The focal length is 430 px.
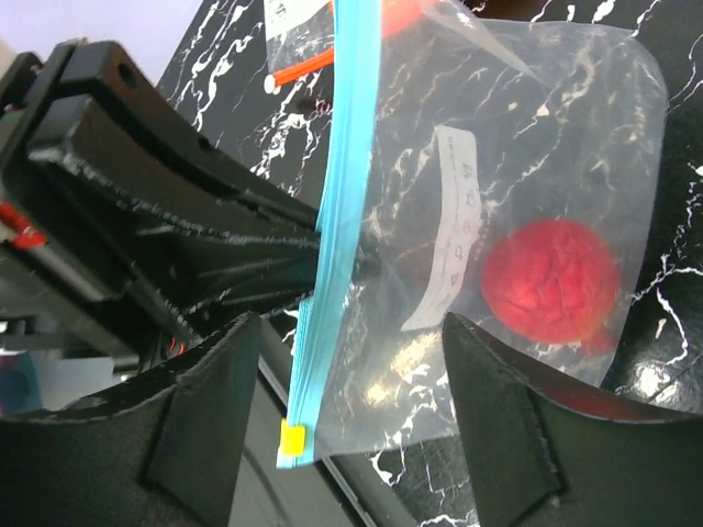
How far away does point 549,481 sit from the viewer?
68 mm

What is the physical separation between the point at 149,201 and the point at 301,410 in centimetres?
9.9

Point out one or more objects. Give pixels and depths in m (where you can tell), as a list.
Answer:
- glossy red round fruit (549, 280)
- teal-blue zip strip (338, 220): 0.147 m
- zip-top bag (461, 220)

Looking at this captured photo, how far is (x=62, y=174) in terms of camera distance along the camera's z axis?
0.342ft

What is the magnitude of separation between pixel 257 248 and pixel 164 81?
483mm

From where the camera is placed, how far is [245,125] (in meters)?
0.44

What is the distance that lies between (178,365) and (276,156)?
339mm

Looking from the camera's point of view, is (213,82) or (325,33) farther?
(213,82)

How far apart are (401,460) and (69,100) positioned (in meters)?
0.29

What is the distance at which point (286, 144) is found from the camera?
0.40m

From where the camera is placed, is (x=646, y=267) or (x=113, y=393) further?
(x=646, y=267)

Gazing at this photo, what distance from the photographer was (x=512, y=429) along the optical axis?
0.276 feet

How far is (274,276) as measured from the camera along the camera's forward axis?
0.17m

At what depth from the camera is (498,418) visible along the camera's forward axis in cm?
9.2

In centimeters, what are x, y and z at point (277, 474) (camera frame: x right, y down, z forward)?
(-6.6, 17.3, 35.8)

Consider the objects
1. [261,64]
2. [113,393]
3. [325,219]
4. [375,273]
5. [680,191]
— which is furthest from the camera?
[261,64]

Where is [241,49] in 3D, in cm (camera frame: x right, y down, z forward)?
(-12.3, -23.4, 45.8)

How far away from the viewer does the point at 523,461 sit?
3.11 inches
